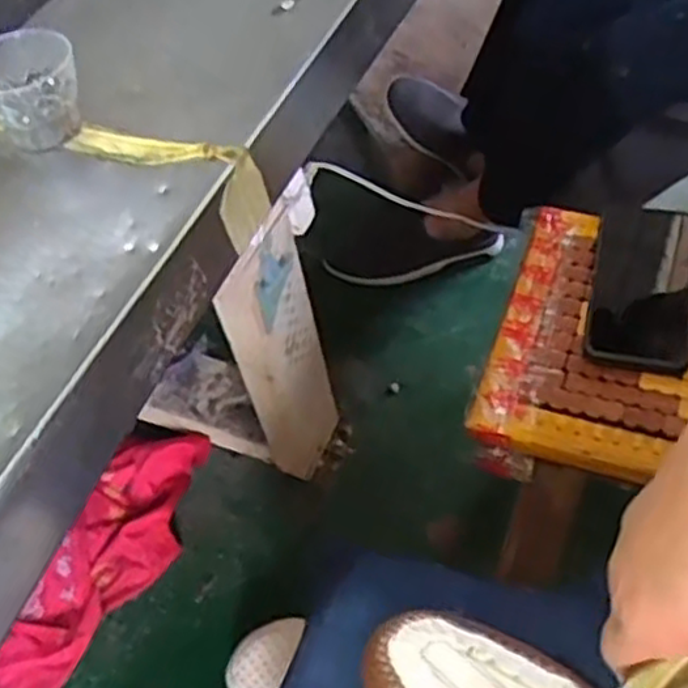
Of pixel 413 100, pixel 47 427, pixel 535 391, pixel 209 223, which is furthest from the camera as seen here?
pixel 413 100

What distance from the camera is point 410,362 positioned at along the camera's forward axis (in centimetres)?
125.1

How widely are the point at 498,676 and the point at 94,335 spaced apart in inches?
10.01

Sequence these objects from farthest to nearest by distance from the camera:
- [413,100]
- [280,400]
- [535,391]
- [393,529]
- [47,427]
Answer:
[413,100]
[393,529]
[280,400]
[535,391]
[47,427]

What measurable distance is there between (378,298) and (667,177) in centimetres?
47.7

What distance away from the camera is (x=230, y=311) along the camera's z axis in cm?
83.9

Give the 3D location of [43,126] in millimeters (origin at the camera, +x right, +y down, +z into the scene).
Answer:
(-176, -128, 495)

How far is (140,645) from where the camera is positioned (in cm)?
104.9

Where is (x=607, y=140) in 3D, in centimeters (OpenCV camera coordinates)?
(31.0, -23.9, 97.6)

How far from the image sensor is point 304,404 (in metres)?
0.99

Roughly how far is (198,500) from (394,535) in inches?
10.36

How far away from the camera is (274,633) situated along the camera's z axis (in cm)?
96.7

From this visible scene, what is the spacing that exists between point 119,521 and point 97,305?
733 millimetres

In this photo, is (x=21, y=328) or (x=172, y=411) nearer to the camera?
(x=21, y=328)

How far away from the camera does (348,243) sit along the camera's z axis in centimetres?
141.0

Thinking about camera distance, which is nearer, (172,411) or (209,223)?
(209,223)

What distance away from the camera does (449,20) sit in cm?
161.3

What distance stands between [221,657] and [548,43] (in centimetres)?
80.1

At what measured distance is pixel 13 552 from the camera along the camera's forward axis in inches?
15.06

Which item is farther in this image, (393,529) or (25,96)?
(393,529)

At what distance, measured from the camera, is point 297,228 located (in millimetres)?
850

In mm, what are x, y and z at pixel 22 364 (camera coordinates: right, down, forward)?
(-156, 10, 416)

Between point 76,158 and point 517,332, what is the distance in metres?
0.37
